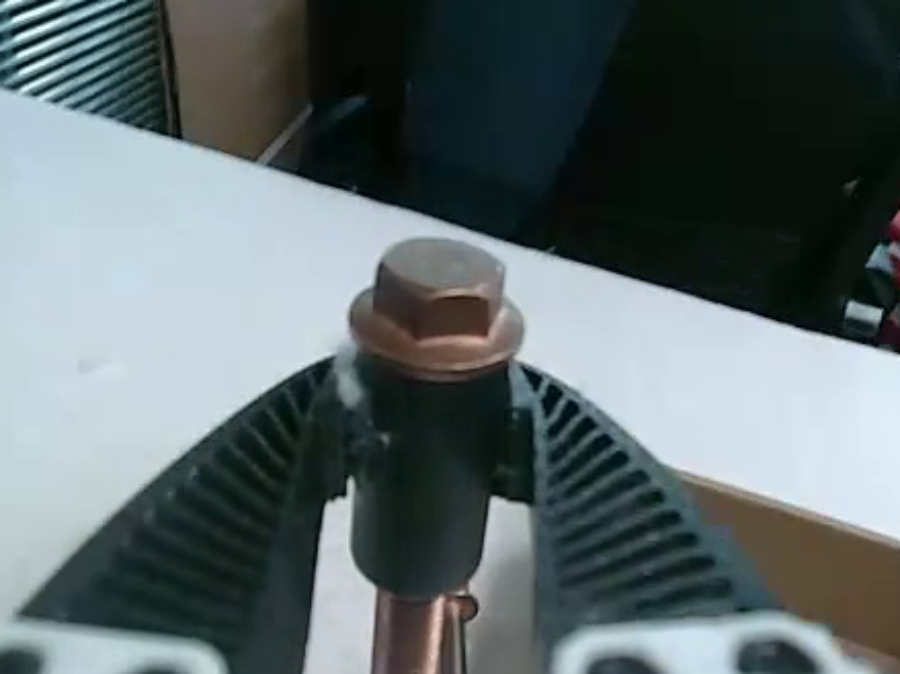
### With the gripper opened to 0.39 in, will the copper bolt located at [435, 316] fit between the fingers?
nope

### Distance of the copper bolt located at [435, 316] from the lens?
roughly 110 mm

